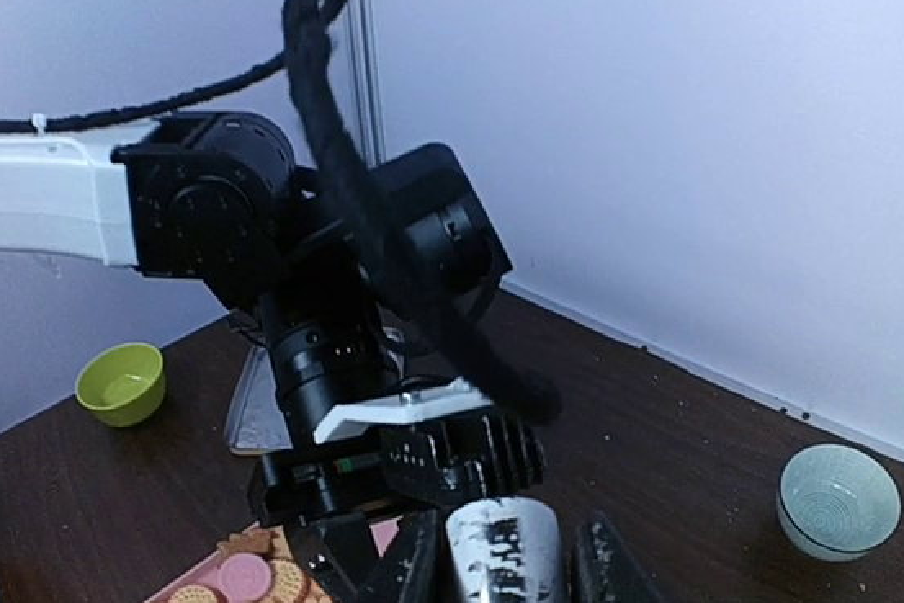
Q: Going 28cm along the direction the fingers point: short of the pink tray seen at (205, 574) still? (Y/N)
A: N
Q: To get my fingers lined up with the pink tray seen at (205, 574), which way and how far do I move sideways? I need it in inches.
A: left: 9.6in
